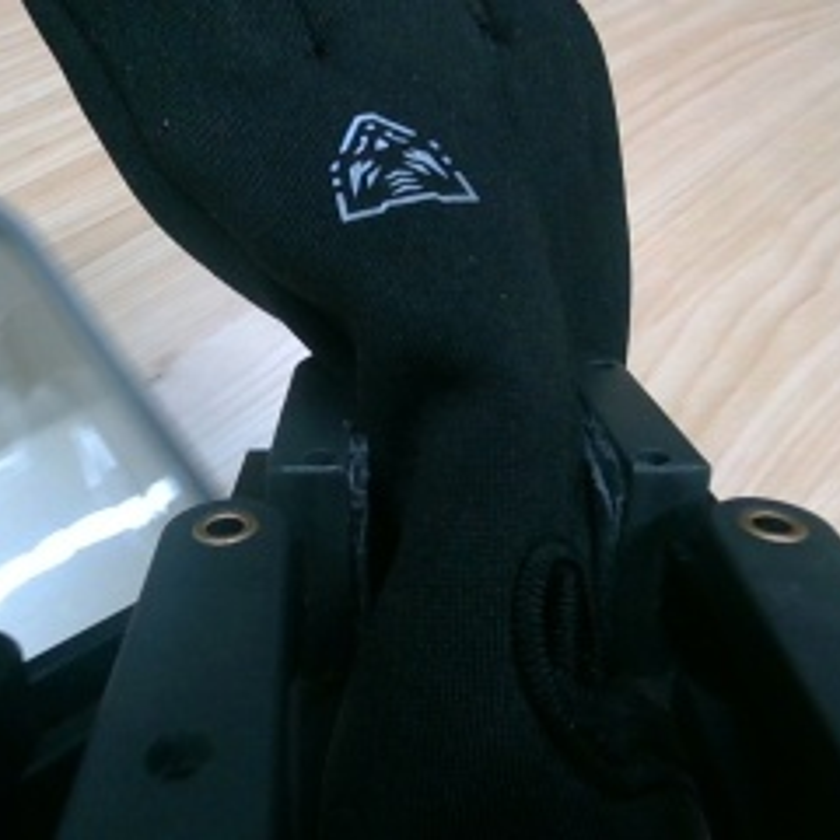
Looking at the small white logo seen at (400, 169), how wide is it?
0.015 m
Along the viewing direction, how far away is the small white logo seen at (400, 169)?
0.097 m
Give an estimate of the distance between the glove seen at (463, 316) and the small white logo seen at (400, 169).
0.022 m
